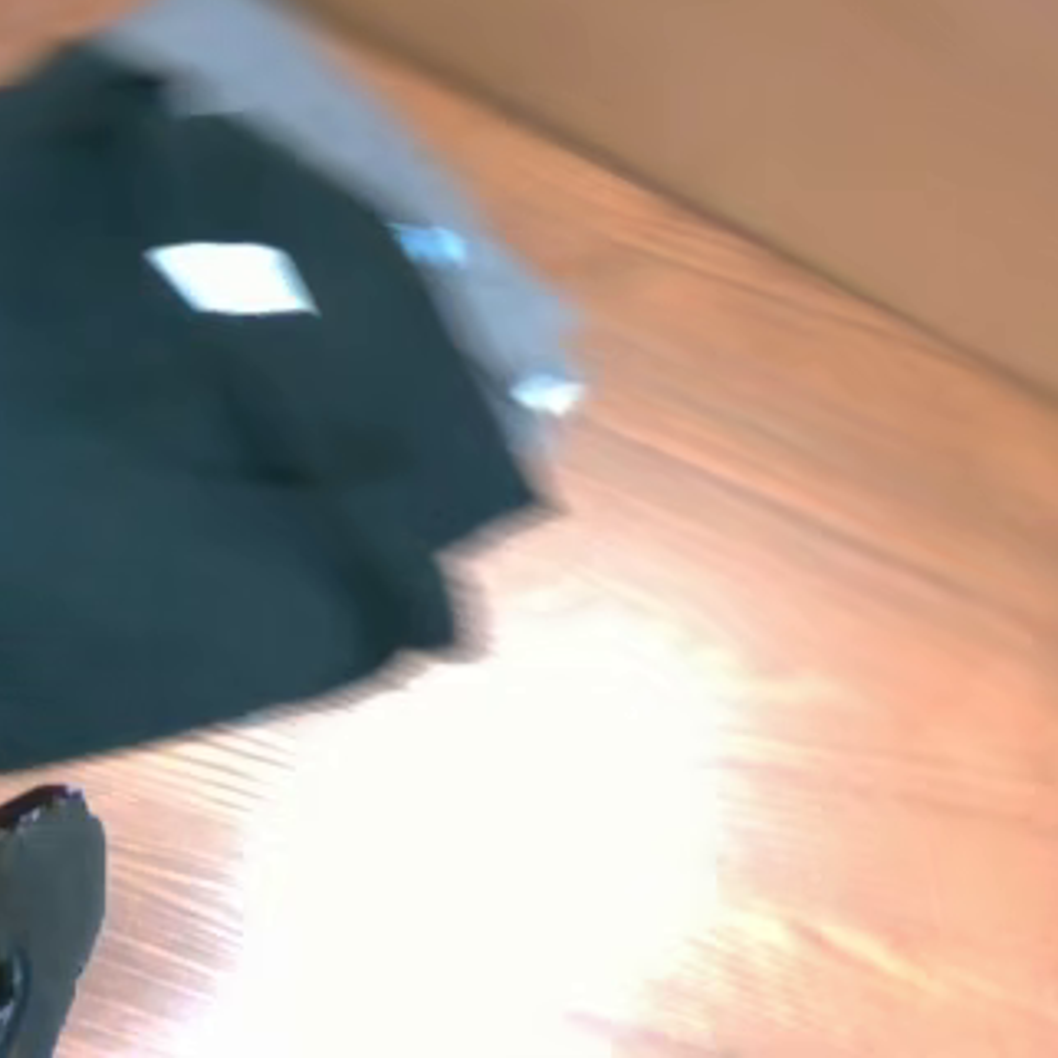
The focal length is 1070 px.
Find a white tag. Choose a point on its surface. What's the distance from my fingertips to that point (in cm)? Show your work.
Where the fingertips would meet: at (604, 847), depth ≈ 9.5 cm
White tag: at (234, 280), depth ≈ 34.8 cm
Forward = object depth - fingertip depth = 34.8 - 9.5 = 25.3 cm
Right of the fingertips ≈ -12.3 cm
Down from the fingertips ≈ -9.5 cm
Total distance = √(forward² + right² + down²) = √(25.3² + (-12.3)² + (-9.5)²) = 29.7 cm
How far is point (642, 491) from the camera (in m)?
0.585
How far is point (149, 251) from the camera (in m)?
0.337
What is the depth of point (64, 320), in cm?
31.5
